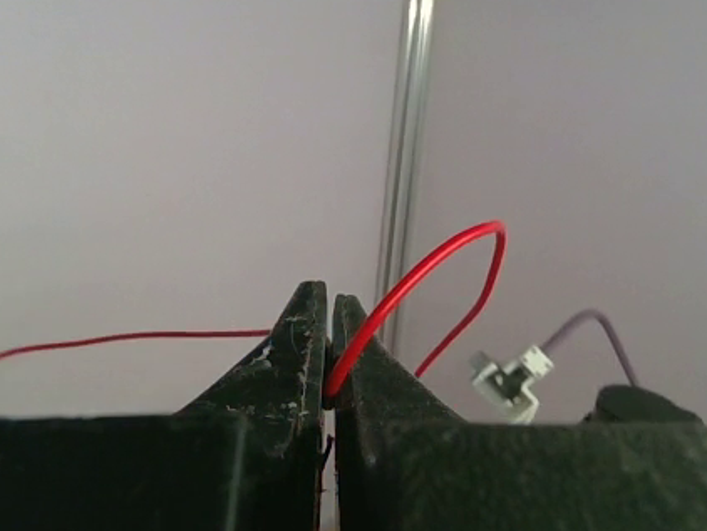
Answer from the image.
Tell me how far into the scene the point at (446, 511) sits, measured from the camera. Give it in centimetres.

3.3 centimetres

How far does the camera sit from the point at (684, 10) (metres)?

0.706 metres

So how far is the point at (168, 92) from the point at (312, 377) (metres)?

0.597 metres

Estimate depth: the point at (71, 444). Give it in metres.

0.034 metres

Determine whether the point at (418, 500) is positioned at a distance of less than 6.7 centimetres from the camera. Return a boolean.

true

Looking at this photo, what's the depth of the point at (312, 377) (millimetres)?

96 millimetres

